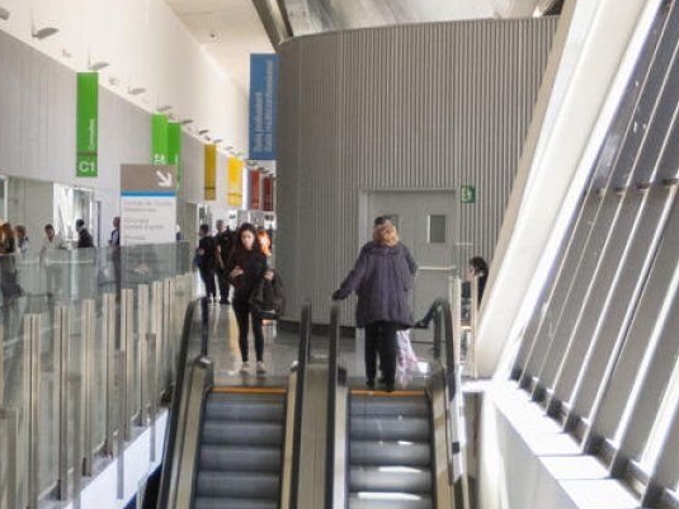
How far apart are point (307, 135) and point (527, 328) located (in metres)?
10.9

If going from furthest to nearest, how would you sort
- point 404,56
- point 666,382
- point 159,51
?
1. point 159,51
2. point 404,56
3. point 666,382

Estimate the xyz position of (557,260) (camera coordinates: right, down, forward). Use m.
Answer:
(2.13, 0.06, 13.42)

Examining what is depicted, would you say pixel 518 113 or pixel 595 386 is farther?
pixel 518 113

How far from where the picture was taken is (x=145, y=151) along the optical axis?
37.4m

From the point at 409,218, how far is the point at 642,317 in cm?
1616

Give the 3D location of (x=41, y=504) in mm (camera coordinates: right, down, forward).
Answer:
(-1991, 1672, 8897)

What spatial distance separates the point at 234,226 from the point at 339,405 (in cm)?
4470

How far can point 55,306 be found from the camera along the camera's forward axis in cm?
932

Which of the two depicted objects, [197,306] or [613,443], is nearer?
[613,443]

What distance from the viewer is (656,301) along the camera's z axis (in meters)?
7.17

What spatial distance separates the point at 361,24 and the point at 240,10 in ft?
32.2

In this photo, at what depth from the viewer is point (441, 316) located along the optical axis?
14554mm

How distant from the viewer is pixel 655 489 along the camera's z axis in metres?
6.17

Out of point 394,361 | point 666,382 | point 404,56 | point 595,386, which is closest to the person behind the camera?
point 666,382

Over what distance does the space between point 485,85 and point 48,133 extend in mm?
8788

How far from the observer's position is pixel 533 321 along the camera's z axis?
13.9 metres

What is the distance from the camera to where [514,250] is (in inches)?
540

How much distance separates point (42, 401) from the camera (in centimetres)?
885

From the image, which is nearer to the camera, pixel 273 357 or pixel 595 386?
pixel 595 386

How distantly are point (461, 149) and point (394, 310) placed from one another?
9745 millimetres

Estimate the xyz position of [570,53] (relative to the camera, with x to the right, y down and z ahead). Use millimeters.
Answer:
(2043, -1785, 12046)

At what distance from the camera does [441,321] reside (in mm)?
14684
